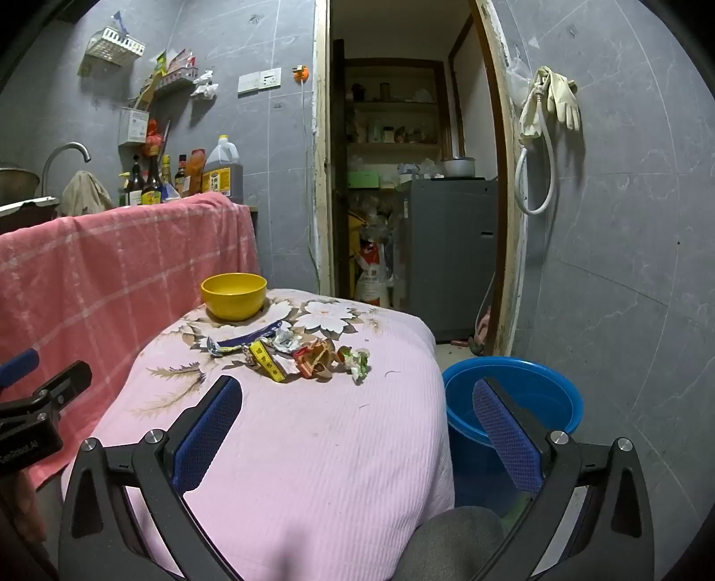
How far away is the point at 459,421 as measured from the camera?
331mm

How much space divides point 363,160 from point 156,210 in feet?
6.207

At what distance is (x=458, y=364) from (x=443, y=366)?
2.526 feet

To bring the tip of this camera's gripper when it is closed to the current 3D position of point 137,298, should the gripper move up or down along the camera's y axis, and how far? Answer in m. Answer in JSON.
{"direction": "up", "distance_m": 0.035}

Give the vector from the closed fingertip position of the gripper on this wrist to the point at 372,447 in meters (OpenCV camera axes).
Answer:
(0.017, 0.106, 0.107)

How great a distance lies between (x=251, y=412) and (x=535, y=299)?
1.031m

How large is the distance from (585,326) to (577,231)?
0.294 meters

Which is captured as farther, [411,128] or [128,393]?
[411,128]

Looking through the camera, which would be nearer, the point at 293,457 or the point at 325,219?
the point at 293,457

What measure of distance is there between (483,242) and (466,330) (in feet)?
1.520

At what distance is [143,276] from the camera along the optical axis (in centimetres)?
36.7

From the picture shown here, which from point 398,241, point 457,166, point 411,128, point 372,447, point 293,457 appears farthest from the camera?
point 411,128

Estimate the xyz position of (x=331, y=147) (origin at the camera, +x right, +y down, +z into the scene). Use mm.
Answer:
(-81, -528, 861)

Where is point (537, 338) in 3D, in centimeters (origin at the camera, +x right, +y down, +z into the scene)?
(71.3, 15.8, 89.1)

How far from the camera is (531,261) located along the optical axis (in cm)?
85.8

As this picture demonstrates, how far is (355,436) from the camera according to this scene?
248 millimetres

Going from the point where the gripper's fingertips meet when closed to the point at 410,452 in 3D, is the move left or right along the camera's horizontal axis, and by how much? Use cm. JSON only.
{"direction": "right", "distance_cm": 5.4}

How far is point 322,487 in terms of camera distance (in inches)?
7.41

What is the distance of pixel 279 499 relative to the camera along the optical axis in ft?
0.558

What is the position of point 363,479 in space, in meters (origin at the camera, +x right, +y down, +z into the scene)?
(0.008, 0.157, 0.201)

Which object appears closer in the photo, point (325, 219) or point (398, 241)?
point (325, 219)

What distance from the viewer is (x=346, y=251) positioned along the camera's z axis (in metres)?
1.738

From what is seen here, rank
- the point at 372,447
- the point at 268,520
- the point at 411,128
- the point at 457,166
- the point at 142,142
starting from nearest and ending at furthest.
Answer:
the point at 268,520 < the point at 372,447 < the point at 142,142 < the point at 457,166 < the point at 411,128

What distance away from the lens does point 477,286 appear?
4.205 ft

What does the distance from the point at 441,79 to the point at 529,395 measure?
2.275 metres

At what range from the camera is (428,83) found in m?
1.676

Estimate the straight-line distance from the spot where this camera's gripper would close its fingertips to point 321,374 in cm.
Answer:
22.4
